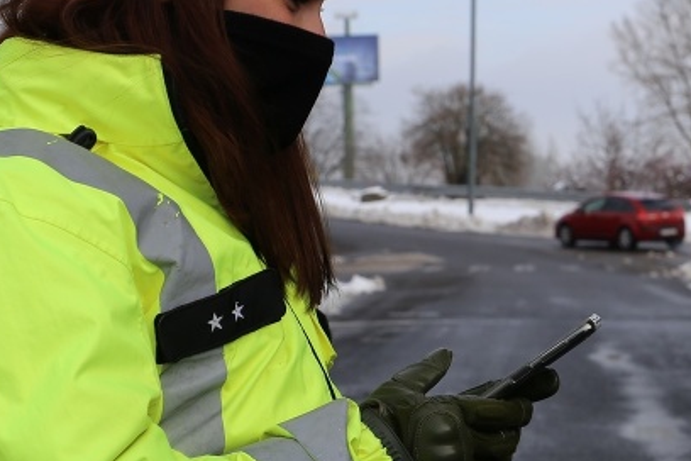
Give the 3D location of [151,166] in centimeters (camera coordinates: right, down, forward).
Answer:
(-21, -7, 163)

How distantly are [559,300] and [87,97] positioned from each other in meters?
18.2

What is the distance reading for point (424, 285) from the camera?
23.1m

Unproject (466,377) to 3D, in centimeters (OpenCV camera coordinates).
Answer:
(95, 116, 1130)

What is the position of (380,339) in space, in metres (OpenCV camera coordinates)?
(0.34, 1.08, 14.25)

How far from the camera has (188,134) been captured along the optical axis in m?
1.64

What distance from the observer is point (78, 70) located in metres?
1.61

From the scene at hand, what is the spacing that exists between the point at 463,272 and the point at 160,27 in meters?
24.8

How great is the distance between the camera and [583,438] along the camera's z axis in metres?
8.65

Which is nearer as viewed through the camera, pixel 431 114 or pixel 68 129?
pixel 68 129

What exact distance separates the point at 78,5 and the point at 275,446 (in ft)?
1.96

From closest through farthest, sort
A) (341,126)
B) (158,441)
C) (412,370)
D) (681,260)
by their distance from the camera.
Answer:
(158,441) → (412,370) → (681,260) → (341,126)

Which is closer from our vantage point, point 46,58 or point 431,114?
point 46,58

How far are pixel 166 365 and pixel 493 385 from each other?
0.55 m

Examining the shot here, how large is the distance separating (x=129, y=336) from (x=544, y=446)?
7218mm

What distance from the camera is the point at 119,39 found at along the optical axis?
1.71 metres

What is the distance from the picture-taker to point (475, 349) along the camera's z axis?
13270 millimetres

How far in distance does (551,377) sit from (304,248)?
0.38 m

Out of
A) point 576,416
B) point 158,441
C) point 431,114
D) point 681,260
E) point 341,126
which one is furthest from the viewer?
point 341,126

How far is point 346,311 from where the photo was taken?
60.3 feet

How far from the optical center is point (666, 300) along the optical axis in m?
20.0

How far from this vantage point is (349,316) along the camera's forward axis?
57.8 feet

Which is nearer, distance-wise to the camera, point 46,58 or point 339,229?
point 46,58
